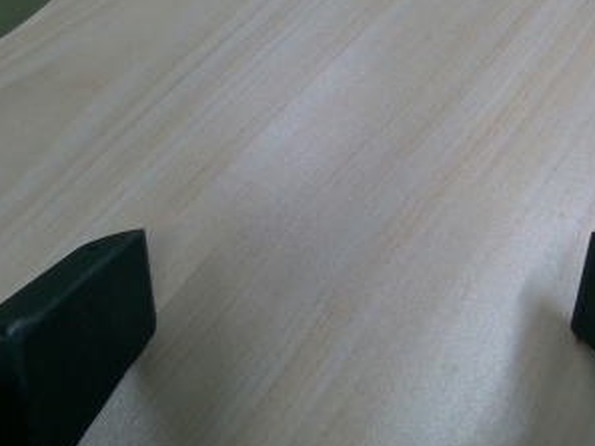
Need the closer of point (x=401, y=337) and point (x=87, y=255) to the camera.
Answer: point (x=87, y=255)
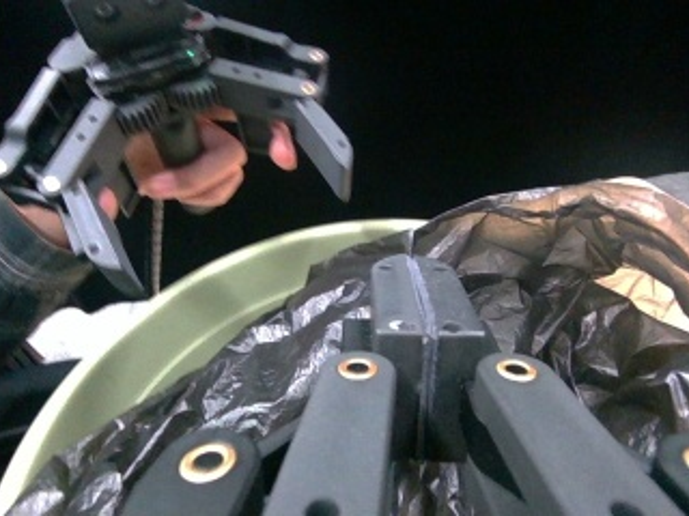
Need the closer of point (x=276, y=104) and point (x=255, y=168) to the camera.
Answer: point (x=276, y=104)
